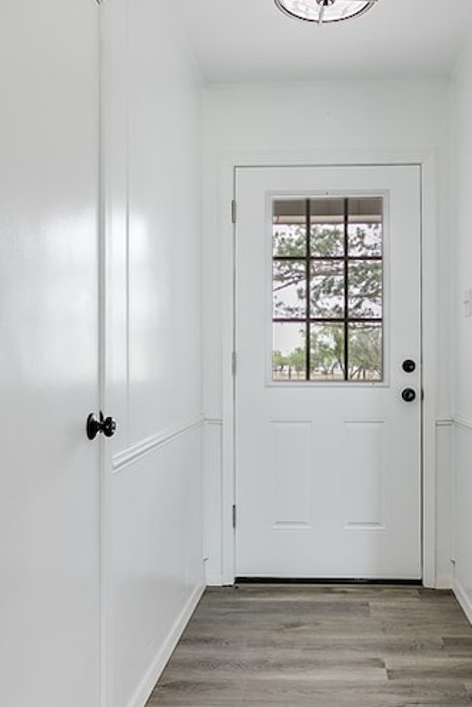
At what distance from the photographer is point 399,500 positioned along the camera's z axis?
346 centimetres

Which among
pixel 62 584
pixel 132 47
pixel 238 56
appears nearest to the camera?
pixel 62 584

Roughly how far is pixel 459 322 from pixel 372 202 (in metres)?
0.72

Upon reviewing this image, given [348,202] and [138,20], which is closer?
[138,20]

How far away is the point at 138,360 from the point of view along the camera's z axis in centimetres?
234

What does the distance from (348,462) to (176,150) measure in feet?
5.24

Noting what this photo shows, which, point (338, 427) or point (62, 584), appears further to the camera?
point (338, 427)

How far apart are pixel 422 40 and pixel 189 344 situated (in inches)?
62.6

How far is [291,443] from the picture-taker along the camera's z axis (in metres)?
3.53

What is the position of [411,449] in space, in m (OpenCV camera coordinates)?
(0.83, 0.45, 3.45)

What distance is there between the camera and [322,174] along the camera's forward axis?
11.5 ft

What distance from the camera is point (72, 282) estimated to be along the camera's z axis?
1.77 meters

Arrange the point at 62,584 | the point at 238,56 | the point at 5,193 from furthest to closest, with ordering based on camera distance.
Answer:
the point at 238,56 → the point at 62,584 → the point at 5,193

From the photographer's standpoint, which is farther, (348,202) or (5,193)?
(348,202)

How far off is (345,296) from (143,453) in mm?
1535

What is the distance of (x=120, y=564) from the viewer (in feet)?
6.88

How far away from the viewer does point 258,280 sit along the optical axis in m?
3.55

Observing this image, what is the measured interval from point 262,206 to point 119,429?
1.76 meters

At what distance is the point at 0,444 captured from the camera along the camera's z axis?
4.53 feet

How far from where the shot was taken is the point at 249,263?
3.56m

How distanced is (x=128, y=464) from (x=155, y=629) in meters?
0.68

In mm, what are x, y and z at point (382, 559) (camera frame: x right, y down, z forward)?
(694, 974, 3462)

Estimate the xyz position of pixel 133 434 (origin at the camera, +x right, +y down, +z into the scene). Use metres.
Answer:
(-0.30, 0.25, 2.27)
